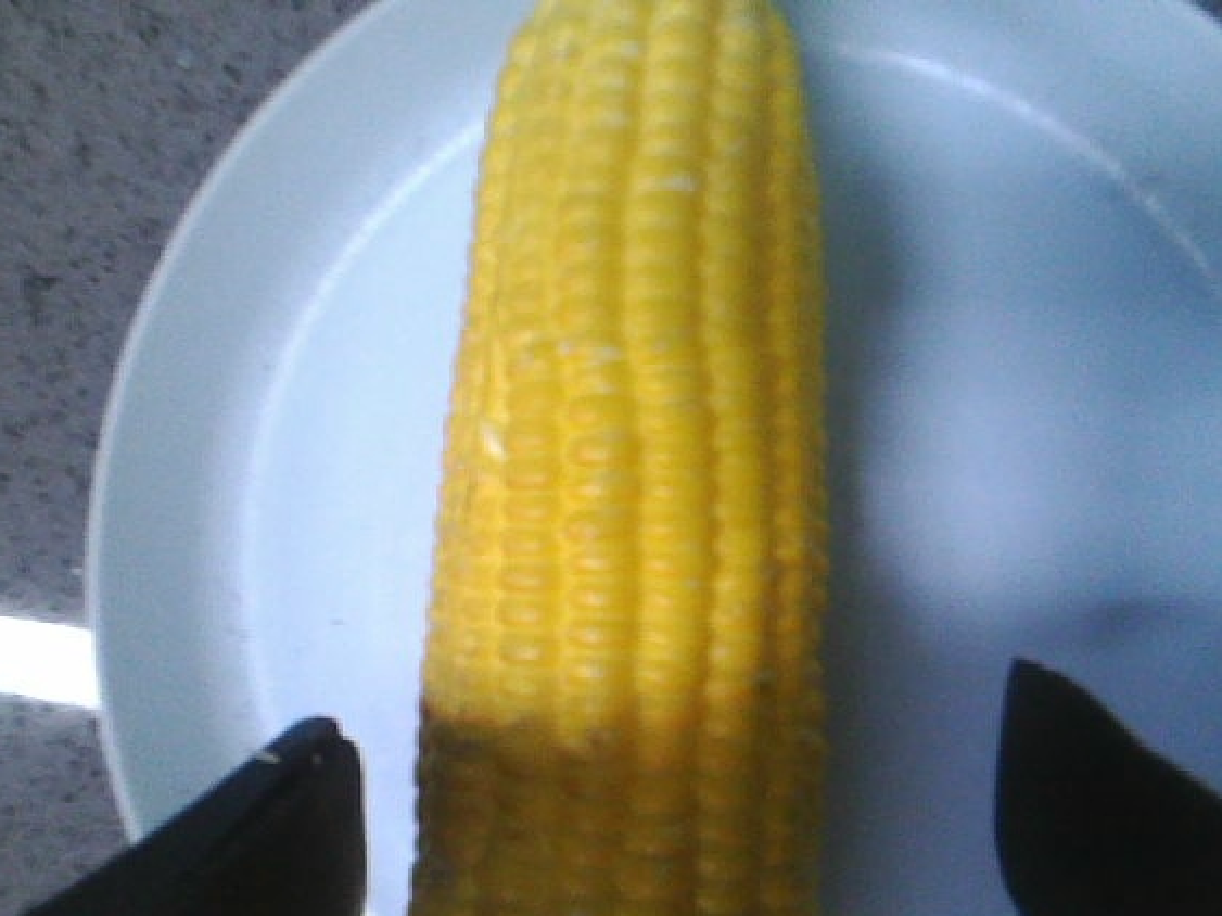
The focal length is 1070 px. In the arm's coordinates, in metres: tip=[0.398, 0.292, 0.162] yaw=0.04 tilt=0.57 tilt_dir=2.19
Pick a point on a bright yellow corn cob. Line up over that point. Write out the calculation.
Bright yellow corn cob: at (621, 765)
Where the gripper would land: (693, 789)
Gap right in the image ≈ -0.005 m
Gap up in the image ≈ 0.003 m
Image right, in the arm's axes = (cos(yaw), sin(yaw)) = (cos(0.04), sin(0.04)) = (0.999, 0.040)
Image up, in the arm's axes = (-sin(yaw), cos(yaw)) = (-0.040, 0.999)
Move = gap right · image right + gap up · image up = -0.005 · (0.999, 0.040) + 0.003 · (-0.040, 0.999) = (-0.005, 0.003) m
New position = tip + move = (0.398, 0.292) + (-0.005, 0.003) = (0.393, 0.295) m
Length of the move = √((-0.005)² + 0.003²) = 0.006 m
Lined up before moving (within 0.02 m)? 0.006 < 0.02, so yes
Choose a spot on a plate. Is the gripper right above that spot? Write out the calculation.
Plate: at (1099, 233)
Where the gripper would land: (693, 789)
Gap right in the image ≈ 0.046 m
Gap up in the image ≈ 0.066 m
Image right, in the arm's axes = (cos(yaw), sin(yaw)) = (cos(0.04), sin(0.04)) = (0.999, 0.040)
Image up, in the arm's axes = (-sin(yaw), cos(yaw)) = (-0.040, 0.999)
Move = gap right · image right + gap up · image up = 0.046 · (0.999, 0.040) + 0.066 · (-0.040, 0.999) = (0.043, 0.068) m
New position = tip + move = (0.398, 0.292) + (0.043, 0.068) = (0.441, 0.360) m
Length of the move = √(0.043² + 0.068²) = 0.080 m
Lined up (within 0.02 m)? 0.080 ≥ 0.02, so no
